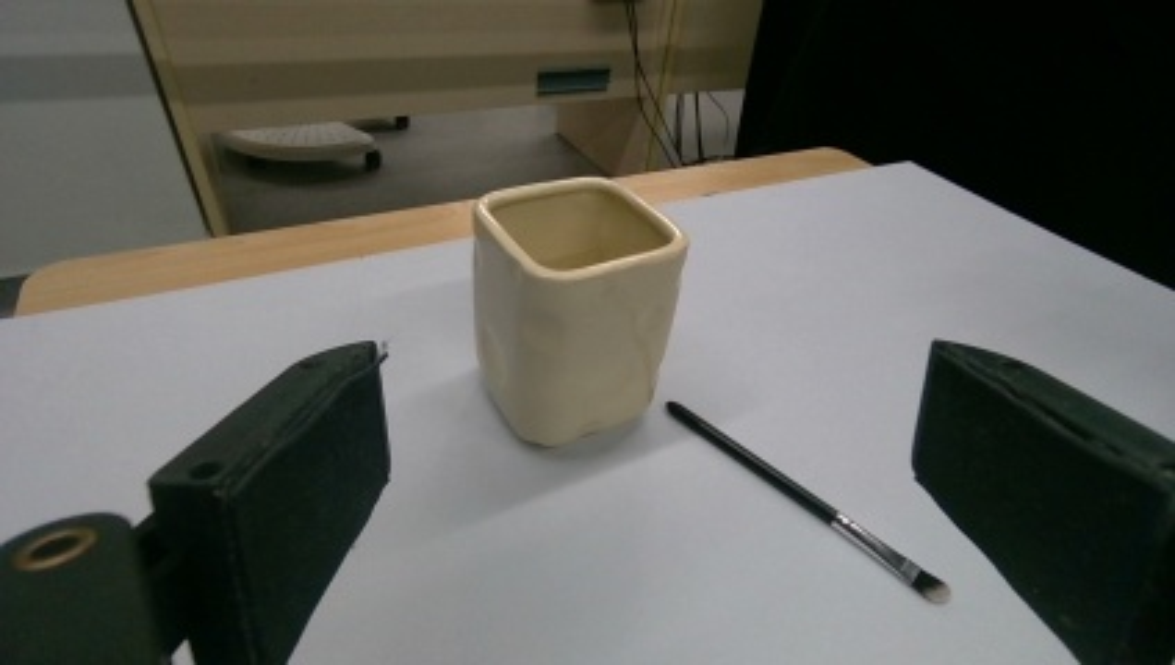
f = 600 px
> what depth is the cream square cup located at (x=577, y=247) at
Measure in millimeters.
323
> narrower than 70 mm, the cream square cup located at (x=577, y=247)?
No
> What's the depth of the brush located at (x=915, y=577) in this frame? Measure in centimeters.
26.5
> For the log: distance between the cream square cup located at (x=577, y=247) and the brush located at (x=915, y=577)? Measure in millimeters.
224
